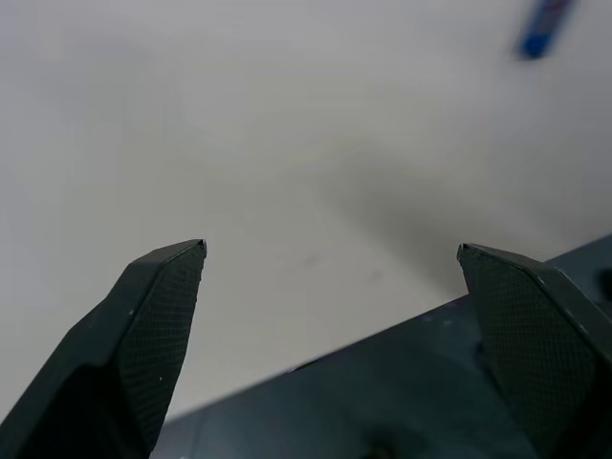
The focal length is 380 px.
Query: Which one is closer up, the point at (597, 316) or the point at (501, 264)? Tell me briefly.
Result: It's the point at (597, 316).
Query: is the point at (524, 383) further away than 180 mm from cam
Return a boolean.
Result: false
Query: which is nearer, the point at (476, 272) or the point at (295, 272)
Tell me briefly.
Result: That would be the point at (476, 272).
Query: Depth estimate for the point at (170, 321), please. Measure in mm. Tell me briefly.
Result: Depth: 77 mm.
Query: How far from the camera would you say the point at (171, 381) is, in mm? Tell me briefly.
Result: It's 78 mm away.
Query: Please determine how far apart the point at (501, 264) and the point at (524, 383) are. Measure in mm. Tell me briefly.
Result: Around 25 mm.
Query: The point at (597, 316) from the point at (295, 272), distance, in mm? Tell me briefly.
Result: Straight line: 135 mm.
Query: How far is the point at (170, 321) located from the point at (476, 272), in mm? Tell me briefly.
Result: Roughly 75 mm in a straight line.
